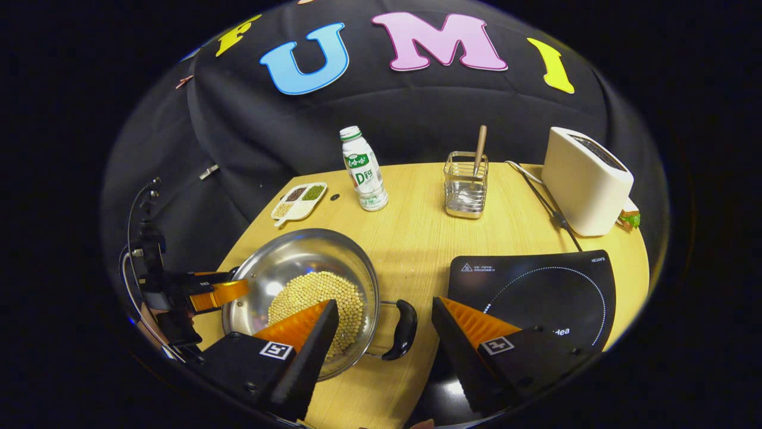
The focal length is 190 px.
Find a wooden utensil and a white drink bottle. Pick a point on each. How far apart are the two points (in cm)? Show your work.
Wooden utensil: at (481, 146), depth: about 31.7 cm
White drink bottle: at (363, 170), depth: about 35.9 cm
Offset in the image plane: about 23.8 cm
Depth offset = 35.9 - 31.7 = 4.2 cm
Total distance = sqrt(offset in the image plane^2 + depth offset^2) = sqrt(23.8^2 + 4.2^2) = 24.2 cm
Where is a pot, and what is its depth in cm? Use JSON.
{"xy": [297, 263], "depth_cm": 31.1}
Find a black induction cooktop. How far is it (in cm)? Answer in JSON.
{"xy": [535, 286], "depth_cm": 16.3}
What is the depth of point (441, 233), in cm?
33.4
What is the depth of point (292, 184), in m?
0.69
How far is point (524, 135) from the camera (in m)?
0.46
